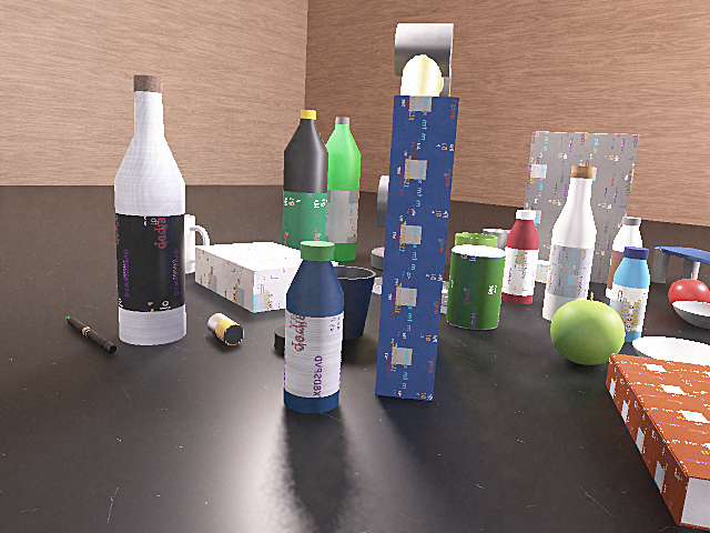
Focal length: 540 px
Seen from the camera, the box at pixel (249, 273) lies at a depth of 77.0cm.
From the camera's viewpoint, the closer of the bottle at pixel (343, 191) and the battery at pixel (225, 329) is the battery.
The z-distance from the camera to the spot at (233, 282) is 81.2cm.
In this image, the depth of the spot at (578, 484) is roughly 39.2cm.
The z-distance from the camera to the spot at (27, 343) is 60.7cm.
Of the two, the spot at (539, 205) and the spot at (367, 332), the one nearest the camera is the spot at (367, 332).
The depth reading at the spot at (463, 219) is 226.1cm.
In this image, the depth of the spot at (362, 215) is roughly 217.3cm.
